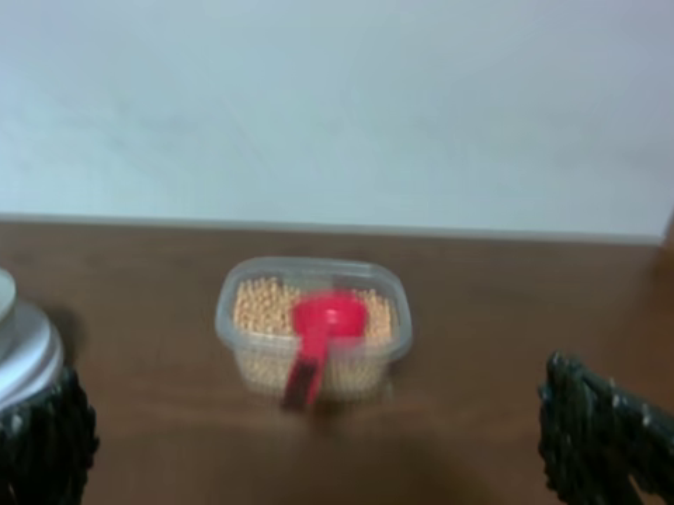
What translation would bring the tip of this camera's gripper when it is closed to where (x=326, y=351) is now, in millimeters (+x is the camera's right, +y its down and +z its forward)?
(-1, 37, 236)

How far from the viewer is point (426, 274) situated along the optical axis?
1.857ft

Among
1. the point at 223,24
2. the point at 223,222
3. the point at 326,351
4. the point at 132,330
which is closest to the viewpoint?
the point at 326,351

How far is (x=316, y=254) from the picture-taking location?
1.927 ft

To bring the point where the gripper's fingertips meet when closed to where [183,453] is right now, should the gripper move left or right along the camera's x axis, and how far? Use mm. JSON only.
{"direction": "left", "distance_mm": 107}

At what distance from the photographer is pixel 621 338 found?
48.4 cm

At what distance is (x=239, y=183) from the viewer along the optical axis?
613mm

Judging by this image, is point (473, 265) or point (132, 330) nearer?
point (132, 330)

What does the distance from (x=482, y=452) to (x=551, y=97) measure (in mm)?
448

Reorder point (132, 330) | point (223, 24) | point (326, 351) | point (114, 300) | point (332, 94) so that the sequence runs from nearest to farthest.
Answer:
point (326, 351) < point (132, 330) < point (114, 300) < point (223, 24) < point (332, 94)

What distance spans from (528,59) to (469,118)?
0.093 meters

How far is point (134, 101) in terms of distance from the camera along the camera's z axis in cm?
55.0

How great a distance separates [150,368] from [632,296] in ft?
1.761

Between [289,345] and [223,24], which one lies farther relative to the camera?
[223,24]

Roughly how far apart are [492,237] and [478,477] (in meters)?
0.391

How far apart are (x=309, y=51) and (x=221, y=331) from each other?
361 mm

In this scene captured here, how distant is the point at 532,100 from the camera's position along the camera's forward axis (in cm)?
58.8

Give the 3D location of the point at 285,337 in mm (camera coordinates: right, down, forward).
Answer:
(-39, 64, 342)

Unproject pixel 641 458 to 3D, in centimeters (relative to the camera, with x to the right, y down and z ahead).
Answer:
(4.3, 2.9, 6.7)

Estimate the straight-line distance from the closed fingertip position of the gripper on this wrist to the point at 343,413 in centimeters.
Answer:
29.5

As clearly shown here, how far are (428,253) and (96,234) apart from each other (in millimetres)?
447

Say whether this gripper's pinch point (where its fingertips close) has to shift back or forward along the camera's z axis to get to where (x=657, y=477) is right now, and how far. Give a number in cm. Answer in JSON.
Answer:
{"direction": "back", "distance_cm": 3.1}

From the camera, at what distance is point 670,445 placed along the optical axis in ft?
0.211

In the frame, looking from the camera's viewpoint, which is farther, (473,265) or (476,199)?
(476,199)

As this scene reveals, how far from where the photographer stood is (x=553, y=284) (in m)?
0.566

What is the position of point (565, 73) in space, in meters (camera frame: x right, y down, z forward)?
(0.279, -0.220, 0.575)

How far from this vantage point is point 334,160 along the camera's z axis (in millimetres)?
608
